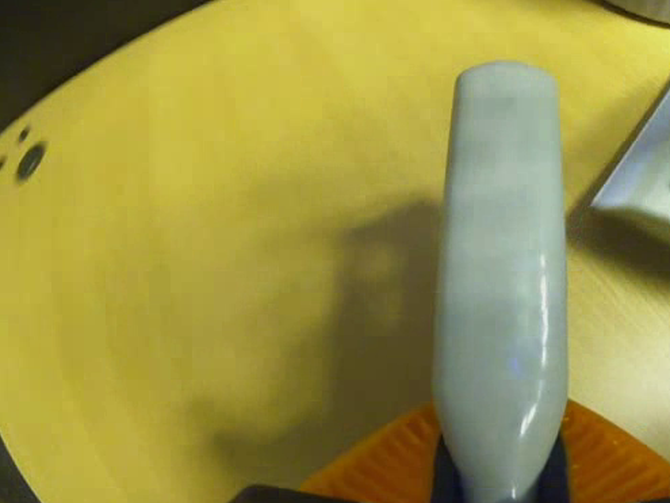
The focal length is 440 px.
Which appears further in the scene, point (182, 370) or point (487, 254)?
point (182, 370)

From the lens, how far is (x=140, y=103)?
0.362 m

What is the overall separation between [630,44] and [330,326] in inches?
12.83

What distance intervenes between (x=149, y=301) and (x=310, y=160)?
14.7 centimetres

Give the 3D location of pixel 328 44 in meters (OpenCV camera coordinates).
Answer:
(-0.018, -0.192, 0.328)

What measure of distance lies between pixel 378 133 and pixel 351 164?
3.1 centimetres

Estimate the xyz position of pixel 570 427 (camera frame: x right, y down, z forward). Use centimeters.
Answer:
(6.2, 6.1, 10.3)

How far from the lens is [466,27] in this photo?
0.299 m

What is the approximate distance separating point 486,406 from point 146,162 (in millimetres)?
314

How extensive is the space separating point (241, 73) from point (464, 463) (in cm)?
35.0

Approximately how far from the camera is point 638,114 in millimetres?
220

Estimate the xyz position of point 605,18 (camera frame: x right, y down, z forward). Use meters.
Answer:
(0.216, -0.230, 0.266)

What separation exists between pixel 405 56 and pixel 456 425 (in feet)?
0.969

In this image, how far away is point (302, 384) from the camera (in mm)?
216

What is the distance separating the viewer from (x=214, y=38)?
382 millimetres

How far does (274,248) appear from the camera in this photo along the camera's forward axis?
0.830ft

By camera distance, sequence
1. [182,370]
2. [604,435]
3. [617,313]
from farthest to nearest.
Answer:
1. [182,370]
2. [617,313]
3. [604,435]

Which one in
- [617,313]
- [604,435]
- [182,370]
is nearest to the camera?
[604,435]

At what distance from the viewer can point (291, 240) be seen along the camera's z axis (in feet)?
0.827

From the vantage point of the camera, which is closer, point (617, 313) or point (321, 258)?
point (617, 313)

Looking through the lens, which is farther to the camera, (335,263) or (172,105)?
(172,105)

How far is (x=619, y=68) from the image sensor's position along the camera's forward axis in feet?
0.786

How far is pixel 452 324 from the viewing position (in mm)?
109
